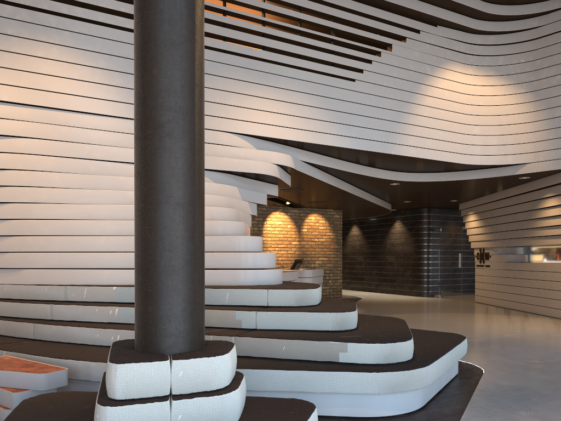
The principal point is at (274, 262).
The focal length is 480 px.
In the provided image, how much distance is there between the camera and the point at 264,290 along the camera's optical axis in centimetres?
453

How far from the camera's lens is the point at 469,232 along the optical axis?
13.1 metres

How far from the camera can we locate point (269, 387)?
360 cm

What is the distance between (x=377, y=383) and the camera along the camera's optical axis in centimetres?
352

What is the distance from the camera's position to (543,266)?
32.7 feet

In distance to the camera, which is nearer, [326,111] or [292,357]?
[292,357]

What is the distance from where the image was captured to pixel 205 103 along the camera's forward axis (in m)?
6.30

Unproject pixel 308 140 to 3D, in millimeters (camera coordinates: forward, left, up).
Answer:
(7082, -496, 1799)

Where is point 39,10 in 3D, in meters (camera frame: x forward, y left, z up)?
(5.41, 2.63, 2.83)

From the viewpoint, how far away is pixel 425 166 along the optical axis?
9.00 meters

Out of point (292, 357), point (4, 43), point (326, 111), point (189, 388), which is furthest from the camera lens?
point (326, 111)

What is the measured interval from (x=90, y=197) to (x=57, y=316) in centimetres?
142

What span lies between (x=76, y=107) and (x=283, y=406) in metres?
4.47

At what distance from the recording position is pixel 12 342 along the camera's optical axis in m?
4.73

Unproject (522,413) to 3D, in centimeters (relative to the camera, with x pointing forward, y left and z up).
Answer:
(372, -191, -116)

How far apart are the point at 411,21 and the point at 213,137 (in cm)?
426

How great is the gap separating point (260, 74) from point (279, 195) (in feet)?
12.6

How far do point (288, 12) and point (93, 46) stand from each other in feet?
9.41

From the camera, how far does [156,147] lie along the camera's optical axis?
2.46 metres

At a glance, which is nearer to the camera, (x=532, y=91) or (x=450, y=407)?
(x=450, y=407)

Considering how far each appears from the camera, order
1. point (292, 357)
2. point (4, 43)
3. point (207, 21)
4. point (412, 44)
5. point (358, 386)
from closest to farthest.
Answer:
point (358, 386), point (292, 357), point (4, 43), point (207, 21), point (412, 44)

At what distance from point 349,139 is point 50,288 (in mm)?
4748

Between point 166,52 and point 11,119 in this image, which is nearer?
point 166,52
